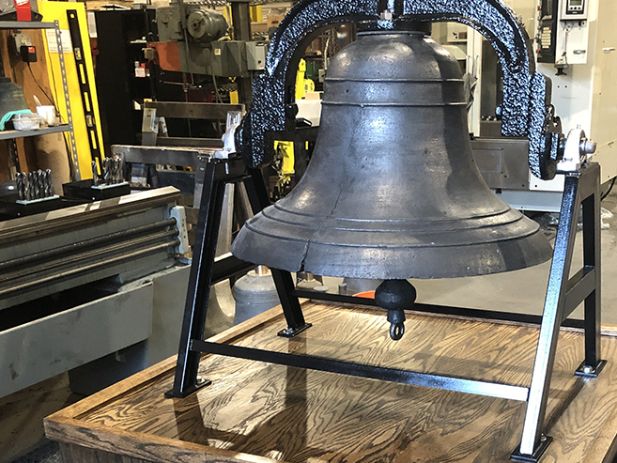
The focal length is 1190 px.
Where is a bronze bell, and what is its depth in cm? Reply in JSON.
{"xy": [392, 178], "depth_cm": 238.2}
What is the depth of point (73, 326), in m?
3.914
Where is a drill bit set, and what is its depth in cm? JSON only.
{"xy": [100, 181], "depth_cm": 439.4}
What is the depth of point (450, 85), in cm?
240.6
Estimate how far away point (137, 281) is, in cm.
429.3
